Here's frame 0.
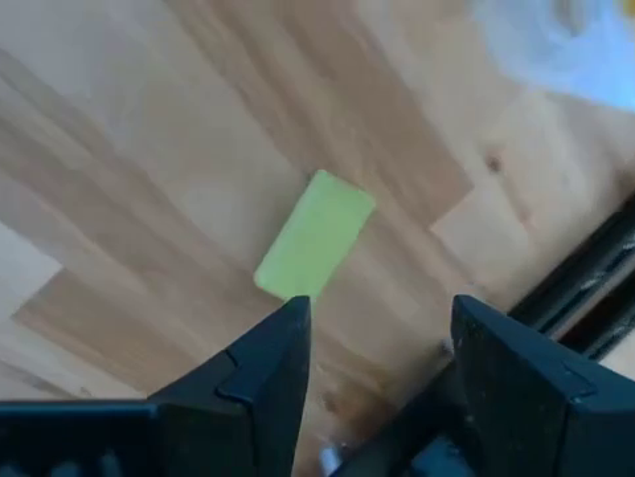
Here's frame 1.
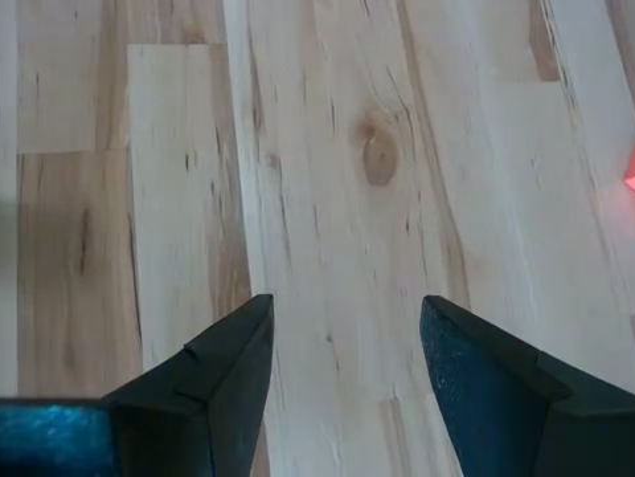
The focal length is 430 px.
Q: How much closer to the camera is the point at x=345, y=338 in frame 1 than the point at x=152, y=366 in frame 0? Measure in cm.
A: 4.2 centimeters
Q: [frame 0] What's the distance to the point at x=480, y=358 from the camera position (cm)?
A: Around 8.5 centimeters
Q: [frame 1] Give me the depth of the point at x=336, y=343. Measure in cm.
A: Around 17.7 centimeters
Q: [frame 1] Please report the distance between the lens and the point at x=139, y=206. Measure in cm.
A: Around 17.4 centimeters
